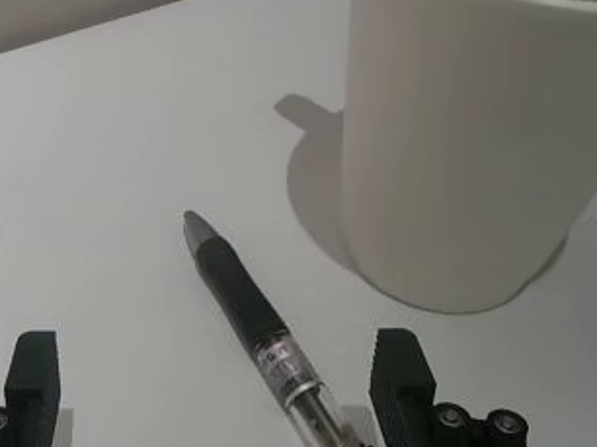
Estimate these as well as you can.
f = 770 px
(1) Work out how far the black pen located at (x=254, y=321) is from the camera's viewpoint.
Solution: About 8.5 inches
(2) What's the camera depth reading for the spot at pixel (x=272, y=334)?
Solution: About 8.4 inches
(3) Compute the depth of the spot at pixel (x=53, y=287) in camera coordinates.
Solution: About 8.9 inches
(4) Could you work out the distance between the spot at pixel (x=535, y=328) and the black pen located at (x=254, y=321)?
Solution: About 3.3 inches
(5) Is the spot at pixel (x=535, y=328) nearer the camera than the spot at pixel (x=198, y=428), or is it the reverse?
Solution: The spot at pixel (x=198, y=428)
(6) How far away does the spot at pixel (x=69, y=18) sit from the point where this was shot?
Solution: About 12.4 inches
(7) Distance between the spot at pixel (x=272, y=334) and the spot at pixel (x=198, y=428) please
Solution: About 1.3 inches
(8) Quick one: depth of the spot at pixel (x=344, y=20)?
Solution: About 13.2 inches
